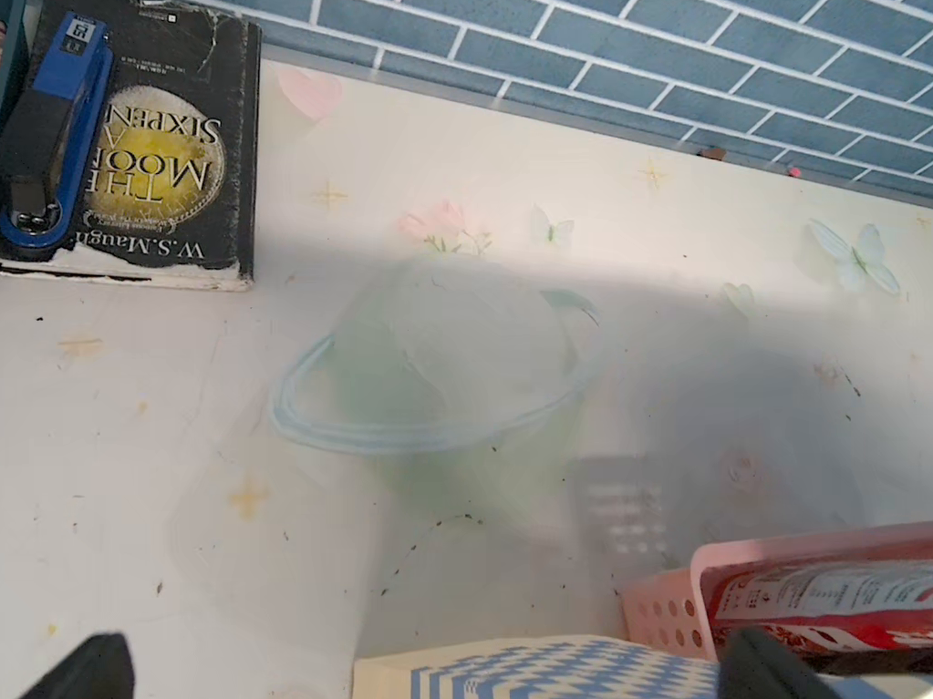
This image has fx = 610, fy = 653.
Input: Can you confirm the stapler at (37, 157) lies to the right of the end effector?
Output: Nope.
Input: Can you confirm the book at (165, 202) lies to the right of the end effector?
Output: Nope.
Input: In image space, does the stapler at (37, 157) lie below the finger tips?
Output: Nope.
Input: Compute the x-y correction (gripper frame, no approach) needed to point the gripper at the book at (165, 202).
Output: 0.169 meters to the left; 0.044 meters down.
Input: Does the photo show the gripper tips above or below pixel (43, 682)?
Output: Above.
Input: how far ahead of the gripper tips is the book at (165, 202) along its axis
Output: 0.324 meters.
